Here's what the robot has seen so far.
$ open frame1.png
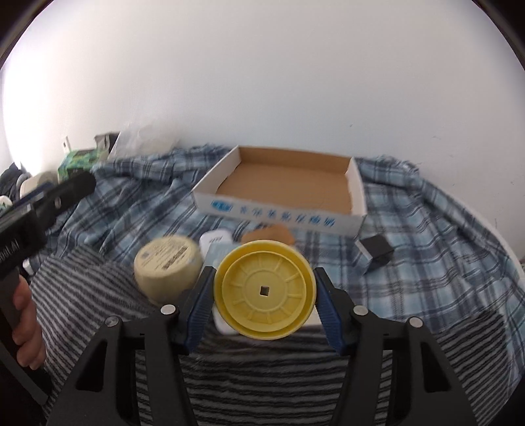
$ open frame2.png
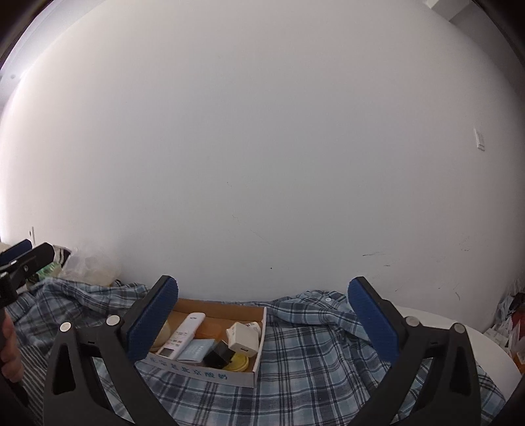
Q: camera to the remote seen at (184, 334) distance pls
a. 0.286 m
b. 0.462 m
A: a
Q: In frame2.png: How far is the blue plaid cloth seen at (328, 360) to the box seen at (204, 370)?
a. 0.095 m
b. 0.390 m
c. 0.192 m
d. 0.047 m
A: c
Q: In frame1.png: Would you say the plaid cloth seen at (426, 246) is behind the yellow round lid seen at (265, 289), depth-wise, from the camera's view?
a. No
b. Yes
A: b
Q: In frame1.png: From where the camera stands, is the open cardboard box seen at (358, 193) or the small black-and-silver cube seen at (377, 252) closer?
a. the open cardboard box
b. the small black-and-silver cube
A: b
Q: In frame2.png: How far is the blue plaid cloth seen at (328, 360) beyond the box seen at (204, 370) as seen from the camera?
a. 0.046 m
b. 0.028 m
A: a
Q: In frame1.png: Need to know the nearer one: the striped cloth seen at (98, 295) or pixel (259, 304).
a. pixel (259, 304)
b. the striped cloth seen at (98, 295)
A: a
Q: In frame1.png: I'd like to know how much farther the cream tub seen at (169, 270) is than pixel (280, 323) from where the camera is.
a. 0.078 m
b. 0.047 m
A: a
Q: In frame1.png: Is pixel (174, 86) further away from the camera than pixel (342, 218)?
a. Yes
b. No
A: a
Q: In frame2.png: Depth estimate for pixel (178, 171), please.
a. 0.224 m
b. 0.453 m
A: b
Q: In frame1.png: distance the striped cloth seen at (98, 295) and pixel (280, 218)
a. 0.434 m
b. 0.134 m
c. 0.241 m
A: c
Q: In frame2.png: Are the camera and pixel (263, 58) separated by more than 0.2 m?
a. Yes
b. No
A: a
